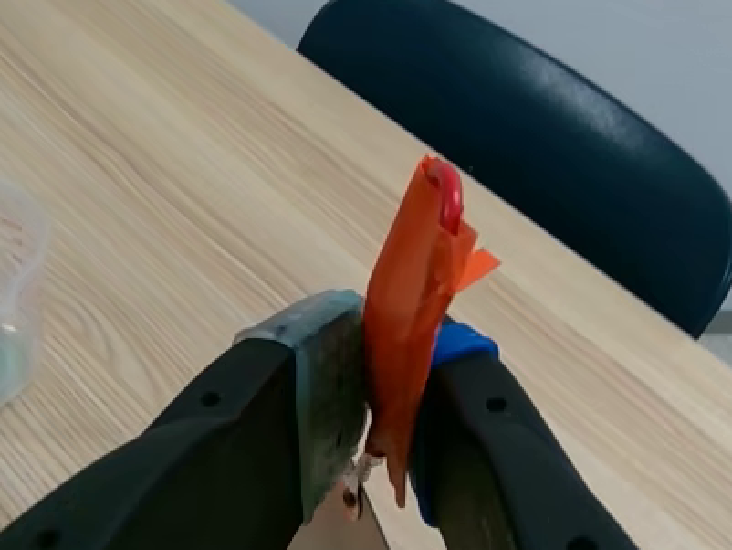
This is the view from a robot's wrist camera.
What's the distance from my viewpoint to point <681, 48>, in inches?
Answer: Roughly 42.5 in.
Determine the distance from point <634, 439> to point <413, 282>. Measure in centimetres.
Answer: ~36.9 cm
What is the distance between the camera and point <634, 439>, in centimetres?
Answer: Somewhere near 42.0 cm.
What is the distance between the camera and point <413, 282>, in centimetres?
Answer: I'd say 10.2 cm.
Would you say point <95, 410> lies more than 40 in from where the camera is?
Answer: No
